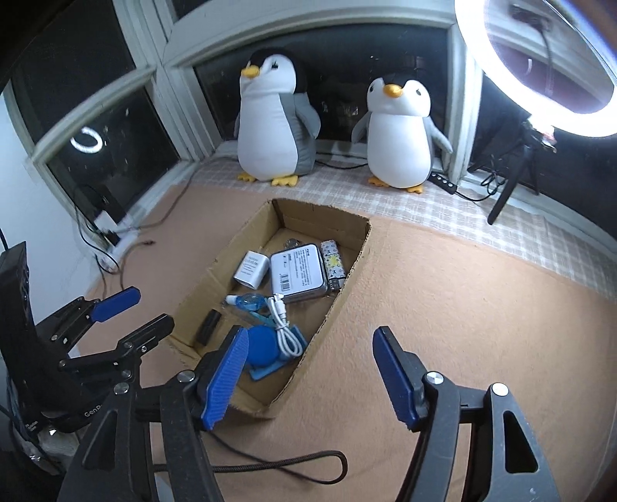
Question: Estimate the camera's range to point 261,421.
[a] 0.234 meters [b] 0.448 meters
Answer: a

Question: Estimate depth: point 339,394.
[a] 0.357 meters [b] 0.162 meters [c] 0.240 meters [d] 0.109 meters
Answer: c

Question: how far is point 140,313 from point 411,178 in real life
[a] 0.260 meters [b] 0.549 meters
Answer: b

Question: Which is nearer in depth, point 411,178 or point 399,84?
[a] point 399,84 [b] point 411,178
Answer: a

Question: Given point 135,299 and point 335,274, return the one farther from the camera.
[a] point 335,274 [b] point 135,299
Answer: a

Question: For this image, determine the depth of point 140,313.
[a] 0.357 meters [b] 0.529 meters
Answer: a

